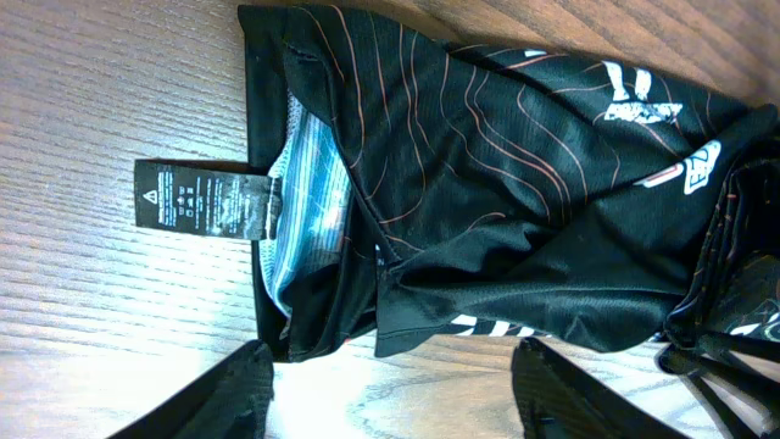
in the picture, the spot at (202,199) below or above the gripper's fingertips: above
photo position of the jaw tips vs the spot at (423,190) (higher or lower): lower
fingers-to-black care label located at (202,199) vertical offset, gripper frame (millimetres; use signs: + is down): -6
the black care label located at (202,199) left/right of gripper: left
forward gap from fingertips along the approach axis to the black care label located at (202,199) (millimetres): 85
